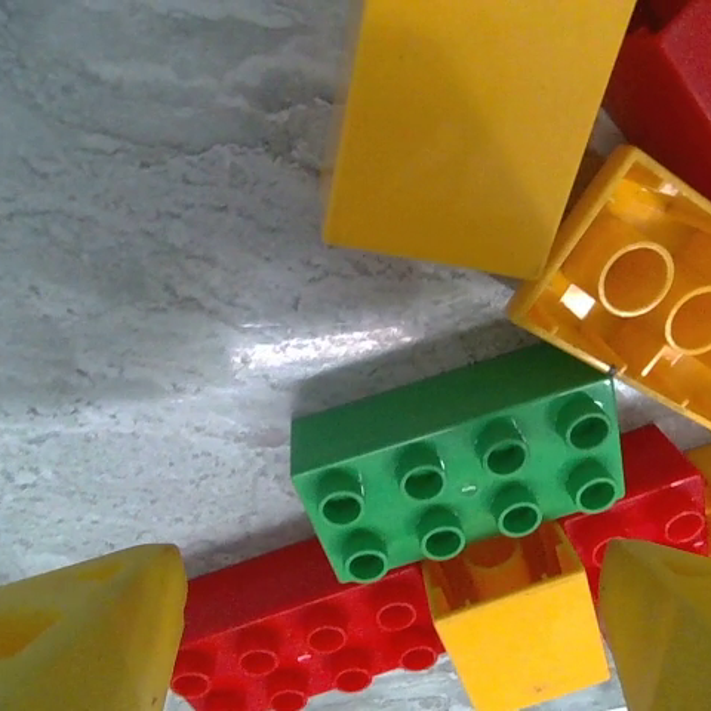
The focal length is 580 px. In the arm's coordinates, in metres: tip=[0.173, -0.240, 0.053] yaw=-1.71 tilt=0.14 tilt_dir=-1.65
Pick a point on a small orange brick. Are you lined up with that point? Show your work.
Small orange brick: pixel (516, 630)
Where the gripper would land: (374, 489)
Error right in the picture ≈ 0.027 m
Error up in the picture ≈ -0.029 m
Picture right, in the arm's axes = (cos(yaw), sin(yaw)) = (cos(-1.71), sin(-1.71)) = (-0.139, -0.990)
Picture up, in the arm's axes = (-sin(yaw), cos(yaw)) = (0.990, -0.139)
Move = error right * picture right + error up * picture up = 0.027 * (-0.139, -0.990) + (-0.029) * (0.990, -0.139) = (-0.032, -0.023) m
New position = tip + move = (0.173, -0.240) + (-0.032, -0.023) = (0.141, -0.263) m
Length of the move = sqrt((-0.032)^2 + (-0.023)^2) = 0.039 m
Lined up (within 0.02 m)? 0.039 >= 0.02, so no
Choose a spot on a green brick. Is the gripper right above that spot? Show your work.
Green brick: pixel (456, 474)
Where the gripper would land: (374, 489)
Error right in the picture ≈ 0.016 m
Error up in the picture ≈ 0.002 m
Picture right, in the arm's axes = (cos(yaw), sin(yaw)) = (cos(-1.71), sin(-1.71)) = (-0.139, -0.990)
Picture up, in the arm's axes = (-sin(yaw), cos(yaw)) = (0.990, -0.139)
Move = error right * picture right + error up * picture up = 0.016 * (-0.139, -0.990) + 0.002 * (0.990, -0.139) = (0.000, -0.016) m
New position = tip + move = (0.173, -0.240) + (0.000, -0.016) = (0.173, -0.256) m
Length of the move = sqrt(0.000^2 + (-0.016)^2) = 0.016 m
Lined up (within 0.02 m)? 0.016 < 0.02, so yes
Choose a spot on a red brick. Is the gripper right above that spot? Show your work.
Red brick: pixel (301, 637)
Where the gripper would land: (374, 489)
Error right in the picture ≈ -0.017 m
Error up in the picture ≈ -0.041 m
Picture right, in the arm's axes = (cos(yaw), sin(yaw)) = (cos(-1.71), sin(-1.71)) = (-0.139, -0.990)
Picture up, in the arm's axes = (-sin(yaw), cos(yaw)) = (0.990, -0.139)
Move = error right * picture right + error up * picture up = -0.017 * (-0.139, -0.990) + (-0.041) * (0.990, -0.139) = (-0.038, 0.023) m
New position = tip + move = (0.173, -0.240) + (-0.038, 0.023) = (0.135, -0.217) m
Length of the move = sqrt((-0.038)^2 + 0.023^2) = 0.044 m
Lined up (within 0.02 m)? 0.044 >= 0.02, so no
